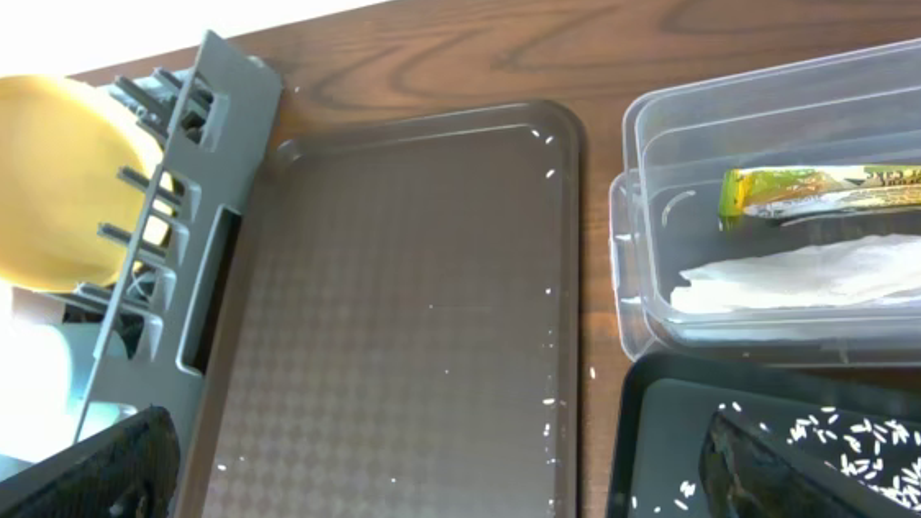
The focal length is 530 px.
Measured against the claw, the dark brown serving tray at (384, 443) lies left.
To be level with the dark brown serving tray at (384, 443), the gripper must still advance 219 millimeters.
